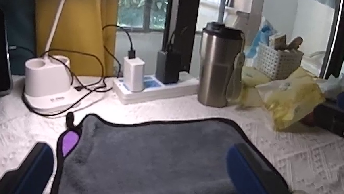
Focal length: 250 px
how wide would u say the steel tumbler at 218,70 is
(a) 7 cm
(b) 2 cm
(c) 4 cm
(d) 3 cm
(a) 7 cm
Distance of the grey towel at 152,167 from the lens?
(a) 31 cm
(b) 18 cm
(a) 31 cm
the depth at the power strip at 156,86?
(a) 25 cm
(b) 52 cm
(b) 52 cm
